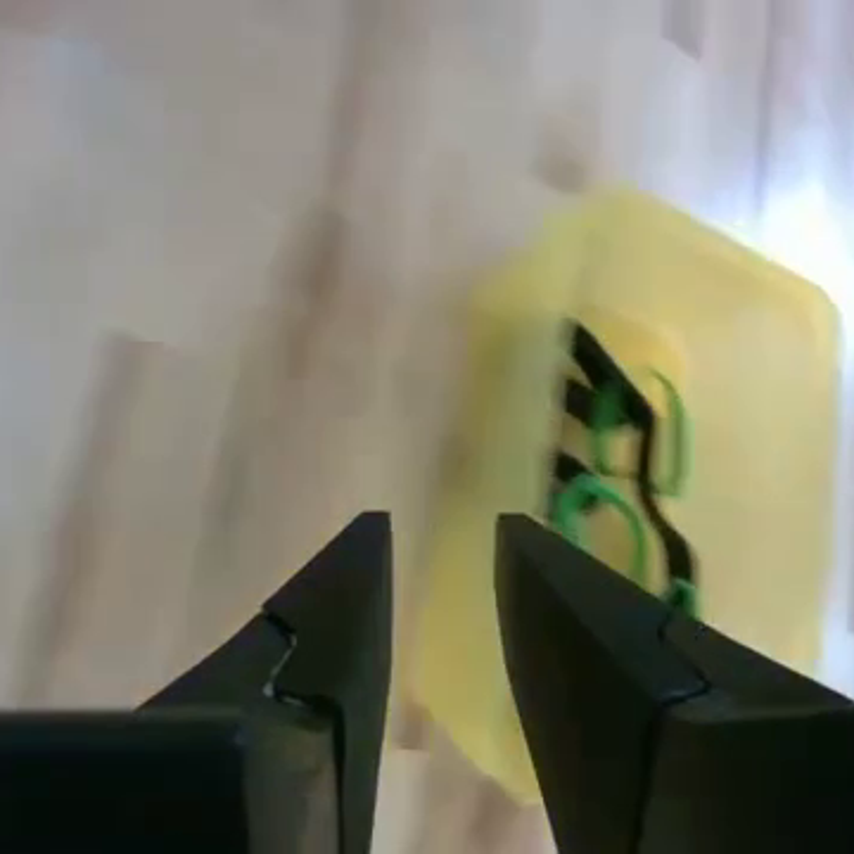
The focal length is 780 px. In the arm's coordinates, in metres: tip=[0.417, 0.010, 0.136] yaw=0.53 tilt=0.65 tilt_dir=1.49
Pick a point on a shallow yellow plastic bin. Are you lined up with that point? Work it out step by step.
Shallow yellow plastic bin: pixel (700, 311)
Going straight down, the gripper lands at: (234, 551)
Error right in the image ≈ 0.182 m
Error up in the image ≈ 0.095 m
Image right, in the arm's axes = (cos(yaw), sin(yaw)) = (cos(0.53), sin(0.53)) = (0.863, 0.506)
Image up, in the arm's axes = (-sin(yaw), cos(yaw)) = (-0.506, 0.863)
Move = error right * image right + error up * image up = 0.182 * (0.863, 0.506) + 0.095 * (-0.506, 0.863) = (0.109, 0.174) m
New position = tip + move = (0.417, 0.010) + (0.109, 0.174) = (0.526, 0.184) m
Distance to move = sqrt(0.109^2 + 0.174^2) = 0.205 m
Lined up (within 0.02 m)? 0.205 >= 0.02, so no
